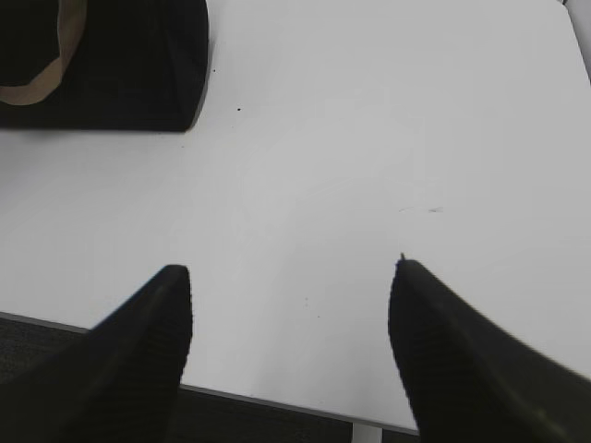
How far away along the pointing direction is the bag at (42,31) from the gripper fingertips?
~29.1 cm.

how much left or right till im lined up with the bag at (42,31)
19.3 cm left.

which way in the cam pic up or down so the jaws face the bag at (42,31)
Up.

